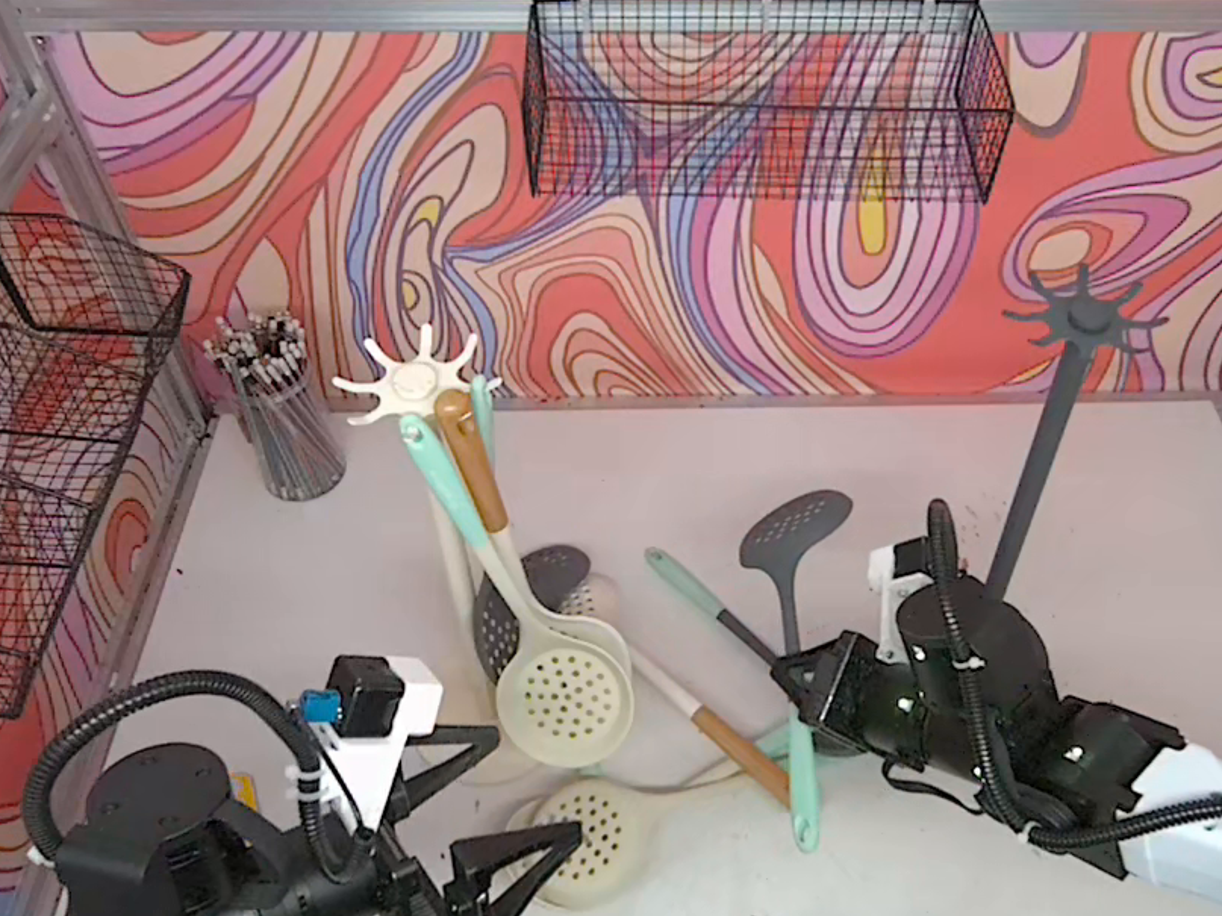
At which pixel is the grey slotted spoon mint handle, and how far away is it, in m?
(677, 576), 1.075 m
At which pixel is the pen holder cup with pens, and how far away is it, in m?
(259, 359), 1.012 m
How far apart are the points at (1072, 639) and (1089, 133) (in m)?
0.469
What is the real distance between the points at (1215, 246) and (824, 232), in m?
0.395
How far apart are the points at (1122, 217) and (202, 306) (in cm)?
94.3
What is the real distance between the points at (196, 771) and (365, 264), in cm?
75.4
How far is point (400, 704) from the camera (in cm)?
52.7
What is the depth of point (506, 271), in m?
1.136
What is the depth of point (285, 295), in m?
1.148
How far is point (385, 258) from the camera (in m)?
1.121
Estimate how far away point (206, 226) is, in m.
1.089
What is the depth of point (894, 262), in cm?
113.7
